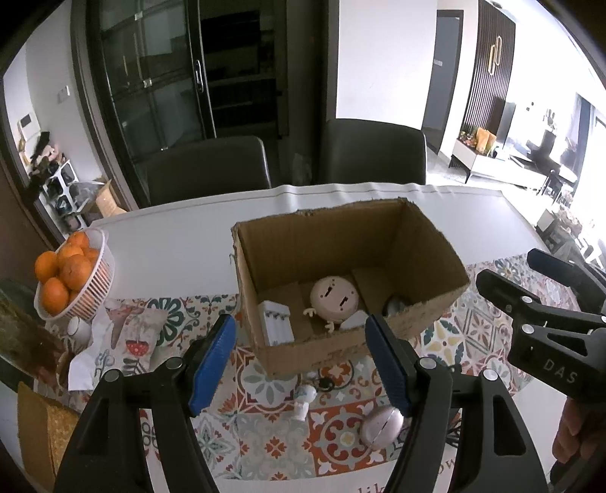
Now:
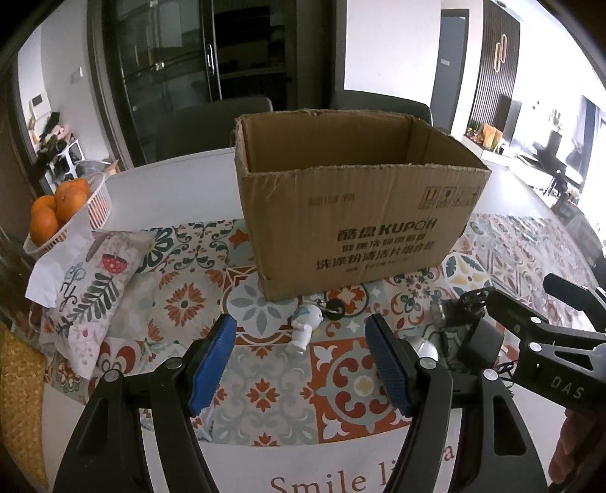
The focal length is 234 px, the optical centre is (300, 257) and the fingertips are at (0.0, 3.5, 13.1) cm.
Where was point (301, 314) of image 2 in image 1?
[300, 395]
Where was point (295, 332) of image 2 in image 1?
[297, 408]
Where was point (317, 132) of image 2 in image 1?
[311, 230]
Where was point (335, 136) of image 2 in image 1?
[328, 231]
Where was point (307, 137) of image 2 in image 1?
[301, 235]
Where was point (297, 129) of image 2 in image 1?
[291, 230]
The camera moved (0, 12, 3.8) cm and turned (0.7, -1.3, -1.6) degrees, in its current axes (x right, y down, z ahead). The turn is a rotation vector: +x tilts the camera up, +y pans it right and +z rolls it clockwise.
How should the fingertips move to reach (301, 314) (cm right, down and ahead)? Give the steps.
Same point in image 1: (300, 395)
Lens distortion: too large to triangulate
Estimated depth ~ 20.9 cm
Right of the camera = (x - centre x) * depth / focal length = (301 - 300) * 20.9 / 234 = 0.1 cm
Down from the camera = (y - centre y) * depth / focal length = (314 - 257) * 20.9 / 234 = 5.1 cm
From the fingertips = (right, down, depth) - fingertips = (0.1, 5.1, 20.9) - (0.0, 3.5, 13.1) = (0.1, 1.6, 7.8) cm
Between the fingers? no
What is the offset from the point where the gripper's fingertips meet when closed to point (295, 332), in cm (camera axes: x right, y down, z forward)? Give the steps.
Same point in image 1: (297, 408)
Lens distortion: too large to triangulate
Estimated depth ~ 19.8 cm
Right of the camera ~ -0.4 cm
Down from the camera ~ 6.5 cm
From the fingertips = (right, down, depth) - fingertips = (-0.4, 6.5, 19.8) - (0.0, 3.5, 13.1) = (-0.4, 3.0, 6.7) cm
Between the fingers? no
